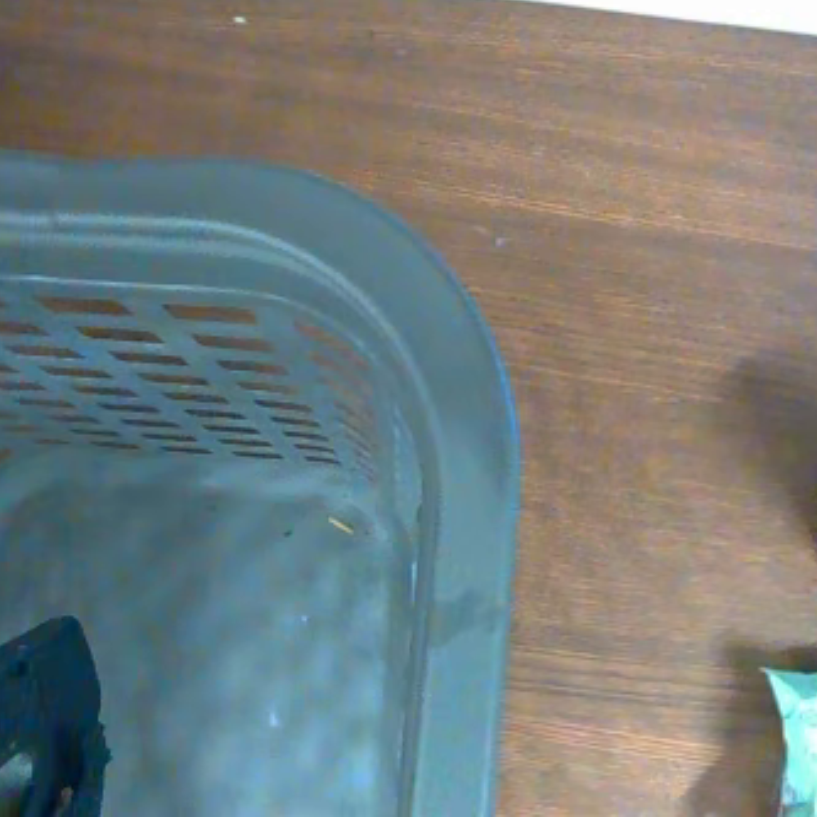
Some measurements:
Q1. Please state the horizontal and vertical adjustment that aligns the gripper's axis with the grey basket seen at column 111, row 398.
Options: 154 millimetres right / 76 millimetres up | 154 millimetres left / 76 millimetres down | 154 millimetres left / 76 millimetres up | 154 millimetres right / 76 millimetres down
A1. 154 millimetres left / 76 millimetres down

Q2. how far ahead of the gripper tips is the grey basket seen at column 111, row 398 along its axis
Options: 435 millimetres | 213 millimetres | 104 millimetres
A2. 213 millimetres

